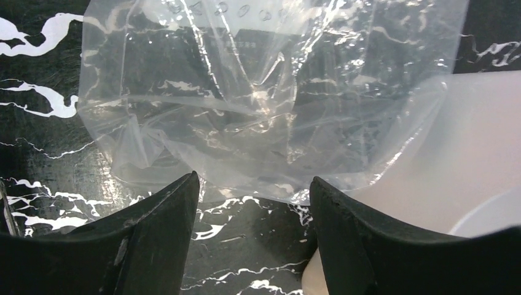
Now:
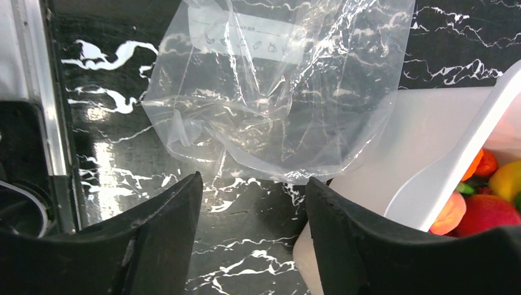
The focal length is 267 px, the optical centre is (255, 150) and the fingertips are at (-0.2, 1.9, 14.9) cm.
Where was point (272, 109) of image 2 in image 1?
[270, 106]
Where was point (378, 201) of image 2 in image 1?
[423, 221]
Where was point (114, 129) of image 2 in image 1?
[52, 140]
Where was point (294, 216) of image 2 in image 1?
[303, 237]
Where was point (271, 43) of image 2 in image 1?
[262, 8]
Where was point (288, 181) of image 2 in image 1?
[294, 203]
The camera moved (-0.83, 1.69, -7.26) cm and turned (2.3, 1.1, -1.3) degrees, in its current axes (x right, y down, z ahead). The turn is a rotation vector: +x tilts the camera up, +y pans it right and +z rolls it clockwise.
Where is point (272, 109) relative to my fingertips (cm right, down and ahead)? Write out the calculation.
Same point in image 1: (270, 106)
Lens distortion: small
Without the rotation = (270, 106) rotated by (-2.3, -1.1, 1.3) degrees = (266, 117)
Disparity in y = 117 − 109 = 8 px, too small to triangulate
Estimated depth ≈ 29.5 cm
Right of the camera = (x − centre x) × depth / focal length = (272 − 255) × 29.5 / 267 = 1.9 cm
Down from the camera = (y − centre y) × depth / focal length = (109 − 150) × 29.5 / 267 = -4.5 cm
Offset = (right, down, depth) − fingertips = (1.9, -4.5, 29.5) − (-0.2, 1.9, 14.9) = (2.1, -6.4, 14.6) cm
Would closing now pinch that exact spot? no
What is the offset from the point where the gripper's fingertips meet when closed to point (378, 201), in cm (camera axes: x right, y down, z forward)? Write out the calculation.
Same point in image 1: (423, 221)
Lens distortion: small
Without the rotation = (423, 221) rotated by (-2.3, -1.1, 1.3) degrees = (416, 235)
Disparity in x = 416 − 378 = 38 px
Pixels from centre = 416 − 255 = 161 px
Depth = (focal length × move right − pixels from centre × move ahead) / disparity = (267 × (-0.83) − 161 × (-7.26)) / 38 = (-221.61 − (-1168.86)) / 38 = 947.25 / 38 = 24.9 cm
Right of the camera = (x − centre x) × depth / focal length = (378 − 255) × 24.9 / 267 = 11.5 cm
Down from the camera = (y − centre y) × depth / focal length = (201 − 150) × 24.9 / 267 = 4.8 cm
Offset = (right, down, depth) − fingertips = (11.5, 4.8, 24.9) − (-0.2, 1.9, 14.9) = (11.7, 2.9, 10.0) cm
Would closing now pinch that exact spot? no
